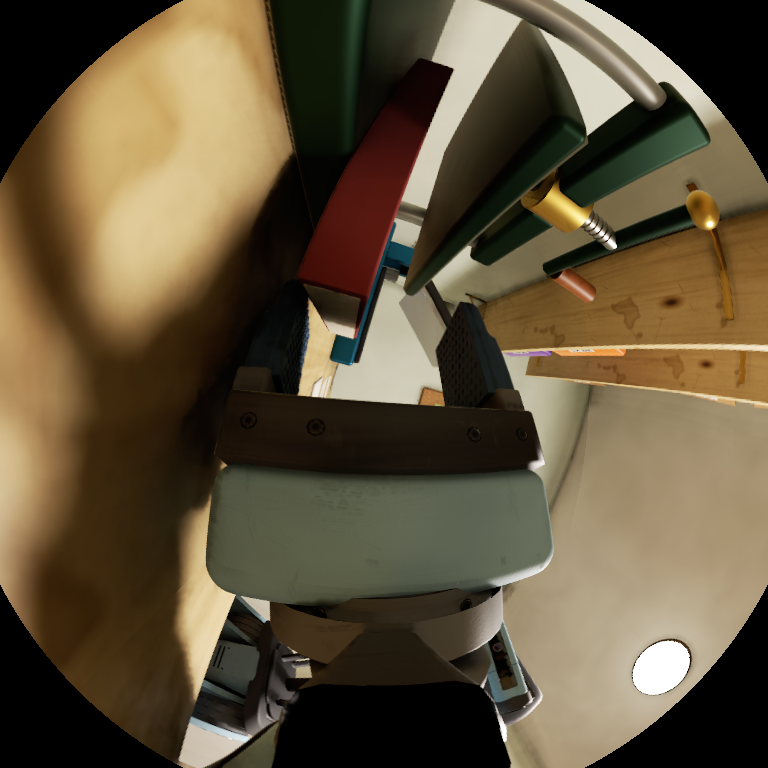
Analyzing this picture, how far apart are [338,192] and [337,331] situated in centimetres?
9.8

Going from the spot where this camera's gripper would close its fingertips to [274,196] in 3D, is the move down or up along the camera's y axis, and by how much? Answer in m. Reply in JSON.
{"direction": "up", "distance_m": 0.030}

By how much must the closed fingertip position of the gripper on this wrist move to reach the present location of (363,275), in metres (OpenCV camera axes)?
(-0.003, 0.005, -0.064)

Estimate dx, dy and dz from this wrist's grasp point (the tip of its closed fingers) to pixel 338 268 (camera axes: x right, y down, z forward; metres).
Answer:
(-0.010, 0.003, -0.065)

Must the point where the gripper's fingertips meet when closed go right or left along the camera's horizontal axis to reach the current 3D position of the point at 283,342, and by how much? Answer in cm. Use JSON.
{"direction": "left", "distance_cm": 3.2}

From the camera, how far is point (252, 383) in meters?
0.071

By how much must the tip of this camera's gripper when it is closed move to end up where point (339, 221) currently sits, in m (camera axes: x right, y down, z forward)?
(-0.010, -0.012, -0.066)

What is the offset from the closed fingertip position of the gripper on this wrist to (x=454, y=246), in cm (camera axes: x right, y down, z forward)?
(3.6, -3.3, -1.6)

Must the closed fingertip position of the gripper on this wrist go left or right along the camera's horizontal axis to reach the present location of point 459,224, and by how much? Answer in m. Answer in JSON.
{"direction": "right", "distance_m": 0.034}

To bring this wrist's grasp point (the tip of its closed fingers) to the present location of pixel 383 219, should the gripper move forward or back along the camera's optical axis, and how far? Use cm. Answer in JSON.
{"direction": "back", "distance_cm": 6.5}

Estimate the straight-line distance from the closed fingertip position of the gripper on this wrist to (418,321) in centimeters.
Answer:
57.5

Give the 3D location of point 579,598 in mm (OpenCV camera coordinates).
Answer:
(1179, 1294, 867)

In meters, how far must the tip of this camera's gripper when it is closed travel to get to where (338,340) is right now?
0.394

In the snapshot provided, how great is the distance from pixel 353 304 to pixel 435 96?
0.340 feet

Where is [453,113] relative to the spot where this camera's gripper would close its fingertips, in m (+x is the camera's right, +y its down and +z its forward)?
(0.113, -0.398, 0.117)

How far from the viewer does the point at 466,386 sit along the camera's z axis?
105mm

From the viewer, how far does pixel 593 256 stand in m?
0.162

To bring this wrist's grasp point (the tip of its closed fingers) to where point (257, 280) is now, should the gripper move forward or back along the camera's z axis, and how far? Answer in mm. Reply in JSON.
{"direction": "back", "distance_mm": 44}

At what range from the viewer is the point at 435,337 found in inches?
24.57

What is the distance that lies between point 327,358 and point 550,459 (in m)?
1.614
